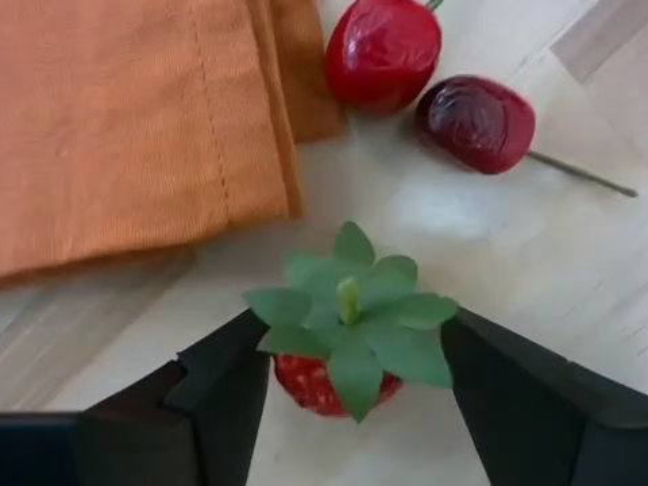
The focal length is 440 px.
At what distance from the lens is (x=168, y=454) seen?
0.050 metres

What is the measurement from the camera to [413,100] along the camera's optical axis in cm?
9.7

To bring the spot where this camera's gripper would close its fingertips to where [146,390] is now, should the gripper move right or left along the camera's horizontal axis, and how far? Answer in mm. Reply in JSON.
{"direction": "left", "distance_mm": 35}

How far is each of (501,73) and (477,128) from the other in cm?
2.4

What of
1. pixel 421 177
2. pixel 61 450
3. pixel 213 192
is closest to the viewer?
pixel 61 450

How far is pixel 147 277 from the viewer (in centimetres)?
11.0

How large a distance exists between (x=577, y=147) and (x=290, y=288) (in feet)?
0.253

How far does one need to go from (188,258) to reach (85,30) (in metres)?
0.054

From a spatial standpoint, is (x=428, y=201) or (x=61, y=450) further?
(x=428, y=201)

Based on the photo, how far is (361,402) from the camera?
0.258 feet

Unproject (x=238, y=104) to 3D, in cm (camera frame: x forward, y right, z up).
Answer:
(8.4, -1.7, 2.7)

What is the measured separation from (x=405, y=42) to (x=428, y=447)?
100 millimetres

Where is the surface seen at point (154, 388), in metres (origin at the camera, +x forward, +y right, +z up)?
(0.064, -0.025, -0.021)

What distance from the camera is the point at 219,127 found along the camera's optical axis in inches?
3.36

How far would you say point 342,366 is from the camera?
0.080m

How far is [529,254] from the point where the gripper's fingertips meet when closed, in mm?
46

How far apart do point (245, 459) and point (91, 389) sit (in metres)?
0.056

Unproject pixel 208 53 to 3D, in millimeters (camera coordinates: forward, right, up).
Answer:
(84, -22, 37)

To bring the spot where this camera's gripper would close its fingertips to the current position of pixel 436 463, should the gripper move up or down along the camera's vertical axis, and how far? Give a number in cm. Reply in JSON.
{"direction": "down", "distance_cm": 3.9}

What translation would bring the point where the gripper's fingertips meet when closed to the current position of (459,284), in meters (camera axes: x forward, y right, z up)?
(0.001, 0.026, 0.010)

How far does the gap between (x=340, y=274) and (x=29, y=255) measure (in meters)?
0.068

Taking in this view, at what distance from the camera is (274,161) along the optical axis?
0.085 metres

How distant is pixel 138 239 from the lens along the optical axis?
89mm

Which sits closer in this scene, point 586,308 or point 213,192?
point 213,192

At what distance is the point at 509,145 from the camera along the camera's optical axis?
3.61 inches

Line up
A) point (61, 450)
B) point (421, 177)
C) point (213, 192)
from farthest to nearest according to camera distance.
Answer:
point (421, 177), point (213, 192), point (61, 450)
